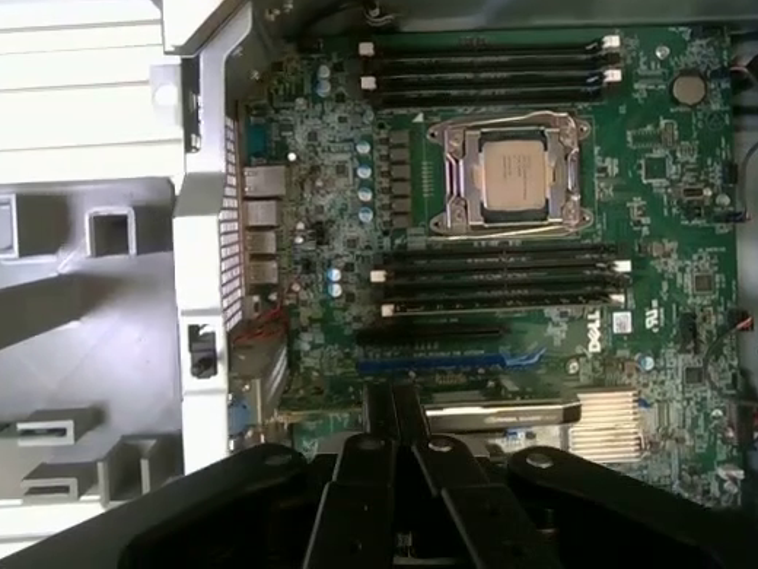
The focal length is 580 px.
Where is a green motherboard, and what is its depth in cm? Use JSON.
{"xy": [500, 232], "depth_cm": 35.4}
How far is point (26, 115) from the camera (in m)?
0.379
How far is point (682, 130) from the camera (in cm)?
35.5
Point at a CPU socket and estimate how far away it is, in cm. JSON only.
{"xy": [513, 167], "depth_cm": 35.0}
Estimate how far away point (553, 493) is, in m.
0.093
